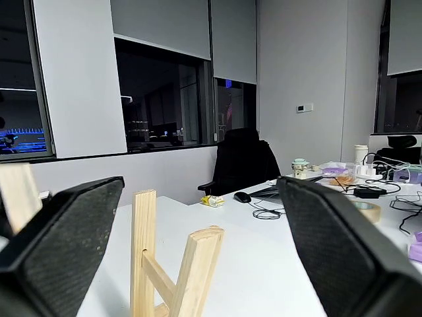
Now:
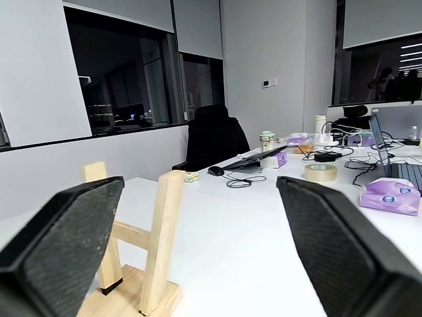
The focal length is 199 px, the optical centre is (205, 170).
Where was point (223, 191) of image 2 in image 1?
[249, 221]
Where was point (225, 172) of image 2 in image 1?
[252, 199]
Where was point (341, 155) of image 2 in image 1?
[386, 192]
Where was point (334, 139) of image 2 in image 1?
[377, 172]
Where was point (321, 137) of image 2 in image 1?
[362, 169]
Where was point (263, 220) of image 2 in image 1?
[291, 264]
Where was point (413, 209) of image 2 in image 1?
out of view
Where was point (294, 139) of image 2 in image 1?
[330, 168]
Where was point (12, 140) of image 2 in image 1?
[57, 152]
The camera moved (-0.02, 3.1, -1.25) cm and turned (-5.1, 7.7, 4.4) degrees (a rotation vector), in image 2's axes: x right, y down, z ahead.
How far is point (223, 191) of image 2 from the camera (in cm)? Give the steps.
In image 1: (249, 221)
Lens distortion: small
Without the rotation = (249, 221) rotated by (5.1, -7.7, -4.4) degrees = (224, 199)
Disparity in y = 199 − 191 = 8 px, too small to triangulate
Estimated depth ≈ 76.7 cm
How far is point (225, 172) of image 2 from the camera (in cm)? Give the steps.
In image 1: (252, 199)
Lens distortion: small
Without the rotation = (252, 199) rotated by (5.1, -7.7, -4.4) degrees = (226, 178)
Disparity in y = 178 − 172 = 6 px, too small to triangulate
Estimated depth ≈ 101.3 cm
